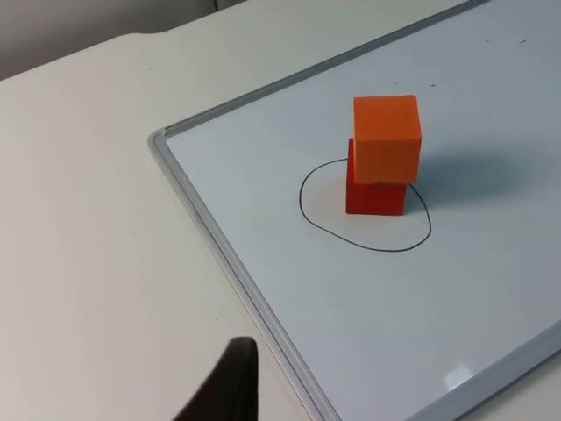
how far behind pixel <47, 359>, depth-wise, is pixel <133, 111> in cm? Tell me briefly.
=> Pixel <133, 111> sits 19.3 centimetres further back.
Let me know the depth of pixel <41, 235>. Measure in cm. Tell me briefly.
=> It's roughly 51.8 centimetres from the lens.
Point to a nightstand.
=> There isn't a nightstand in this view.
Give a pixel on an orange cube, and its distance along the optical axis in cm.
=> <386, 135>, 40.8 centimetres
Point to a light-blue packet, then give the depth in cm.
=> I don't see any light-blue packet in this image.
